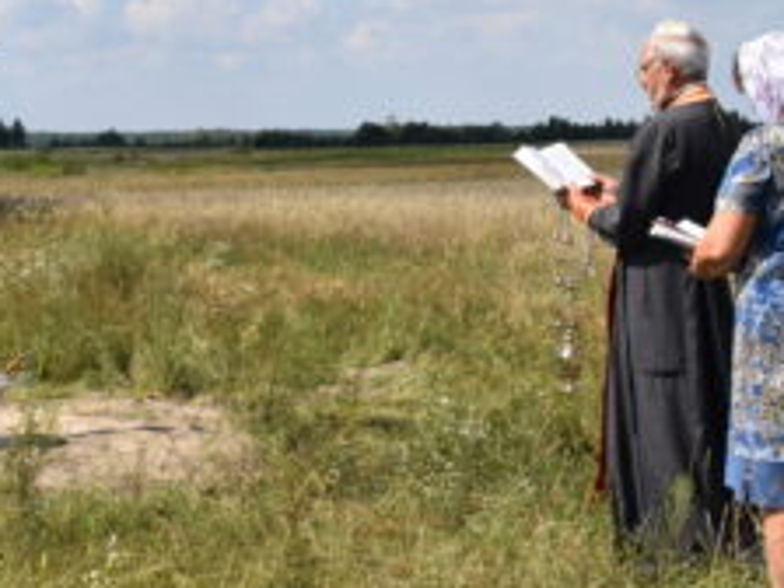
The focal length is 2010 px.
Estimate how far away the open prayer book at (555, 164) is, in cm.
675.0
